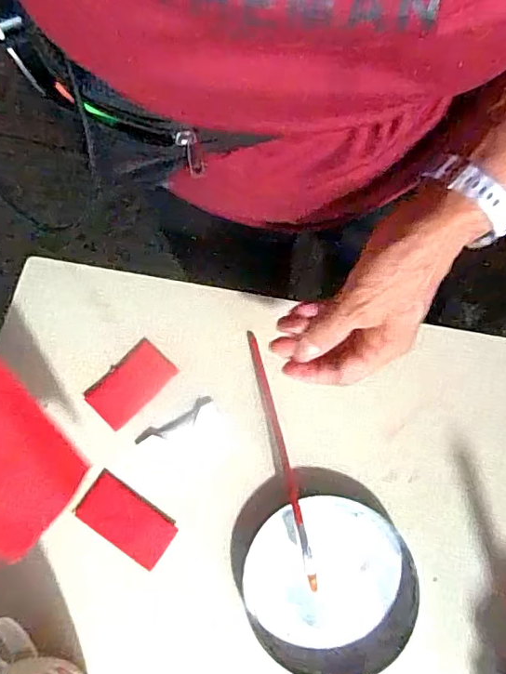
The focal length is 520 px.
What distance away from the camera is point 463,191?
12.21 inches

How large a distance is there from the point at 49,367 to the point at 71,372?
0.020 metres

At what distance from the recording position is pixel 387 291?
0.323m

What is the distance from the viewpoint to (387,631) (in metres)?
0.375

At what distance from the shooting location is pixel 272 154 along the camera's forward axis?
0.340m

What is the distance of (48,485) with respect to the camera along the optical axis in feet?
1.196

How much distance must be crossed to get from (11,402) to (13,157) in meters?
0.234

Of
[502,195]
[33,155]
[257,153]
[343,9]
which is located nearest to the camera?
[343,9]

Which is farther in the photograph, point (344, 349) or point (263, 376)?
point (263, 376)

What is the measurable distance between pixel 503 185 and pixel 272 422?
9.38 inches

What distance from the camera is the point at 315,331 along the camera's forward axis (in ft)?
1.158

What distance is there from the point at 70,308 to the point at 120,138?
7.39 inches

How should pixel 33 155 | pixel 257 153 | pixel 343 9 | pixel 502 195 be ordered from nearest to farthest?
pixel 343 9 < pixel 502 195 < pixel 257 153 < pixel 33 155

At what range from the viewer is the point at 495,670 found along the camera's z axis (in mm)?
364

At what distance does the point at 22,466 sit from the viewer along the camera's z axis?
1.176 feet

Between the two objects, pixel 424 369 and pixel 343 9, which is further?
pixel 424 369

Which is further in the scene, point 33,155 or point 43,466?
point 33,155

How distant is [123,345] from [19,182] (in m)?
0.179

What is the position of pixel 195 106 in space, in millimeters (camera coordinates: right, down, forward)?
(-34, -134, 310)

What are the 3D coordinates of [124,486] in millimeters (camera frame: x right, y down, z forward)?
(-107, 124, 422)

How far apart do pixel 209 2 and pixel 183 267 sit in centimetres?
30.4

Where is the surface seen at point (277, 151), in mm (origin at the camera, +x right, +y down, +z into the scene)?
(15, -117, 337)

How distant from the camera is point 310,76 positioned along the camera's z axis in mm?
270
